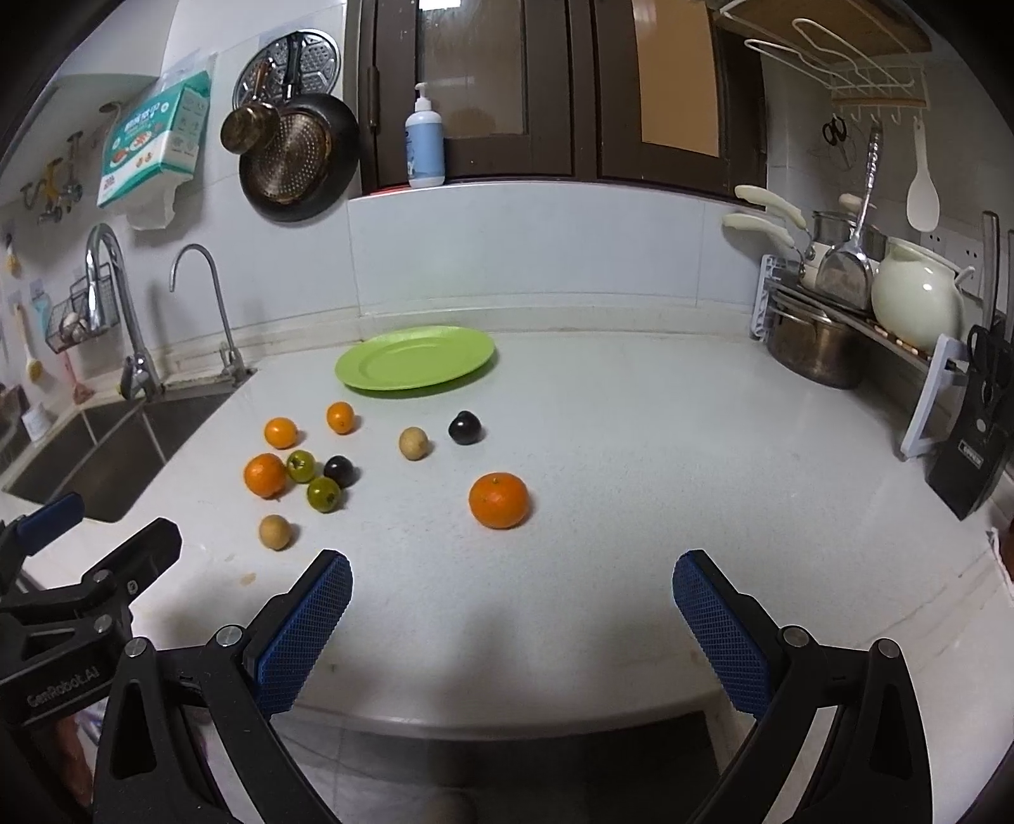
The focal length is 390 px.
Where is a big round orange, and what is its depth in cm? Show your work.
Pixel: (498, 499)
Opposite edges: (468, 500), (529, 500)
Apparent span = 529 - 468 = 61 px
True span: about 4.2 cm
Distance from the camera = focal length * true span / apparent span = 390 * 4.2 / 61 = 26.9 cm
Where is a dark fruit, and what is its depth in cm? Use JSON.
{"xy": [466, 430], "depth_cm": 34.9}
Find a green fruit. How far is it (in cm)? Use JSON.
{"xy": [322, 493], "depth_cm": 27.3}
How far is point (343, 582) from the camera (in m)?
0.099
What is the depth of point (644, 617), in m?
0.205
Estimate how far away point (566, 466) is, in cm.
33.1
